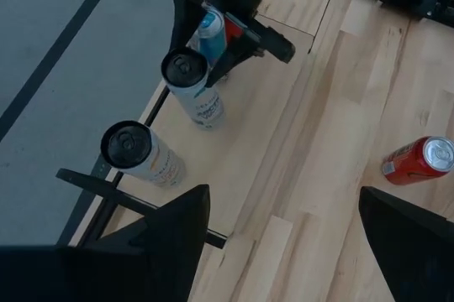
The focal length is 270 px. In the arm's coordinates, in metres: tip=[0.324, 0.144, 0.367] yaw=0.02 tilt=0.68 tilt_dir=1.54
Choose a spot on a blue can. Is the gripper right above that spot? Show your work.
Blue can: pixel (212, 36)
Going straight down, the gripper lands at: (264, 235)
Error right in the image ≈ -0.077 m
Error up in the image ≈ 0.251 m
Image right, in the arm's axes = (cos(yaw), sin(yaw)) = (cos(0.02), sin(0.02)) = (1.000, 0.020)
Image up, in the arm's axes = (-sin(yaw), cos(yaw)) = (-0.020, 1.000)
Move = error right × image right + error up × image up = -0.077 × (1.000, 0.020) + 0.251 × (-0.020, 1.000) = (-0.082, 0.249) m
New position = tip + move = (0.324, 0.144) + (-0.082, 0.249) = (0.242, 0.393) m
Distance to move = √((-0.082)² + 0.249²) = 0.262 m
Lined up (within 0.02 m)? 0.262 ≥ 0.02, so no
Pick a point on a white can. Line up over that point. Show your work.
White can: pixel (135, 152)
Going straight down, the gripper lands at: (264, 235)
Error right in the image ≈ -0.143 m
Error up in the image ≈ 0.078 m
Image right, in the arm's axes = (cos(yaw), sin(yaw)) = (cos(0.02), sin(0.02)) = (1.000, 0.020)
Image up, in the arm's axes = (-sin(yaw), cos(yaw)) = (-0.020, 1.000)
Move = error right × image right + error up × image up = -0.143 × (1.000, 0.020) + 0.078 × (-0.020, 1.000) = (-0.145, 0.075) m
New position = tip + move = (0.324, 0.144) + (-0.145, 0.075) = (0.179, 0.219) m
Distance to move = √((-0.145)² + 0.075²) = 0.163 m
Lined up to begin with (within 0.02 m)? 0.163 ≥ 0.02, so no
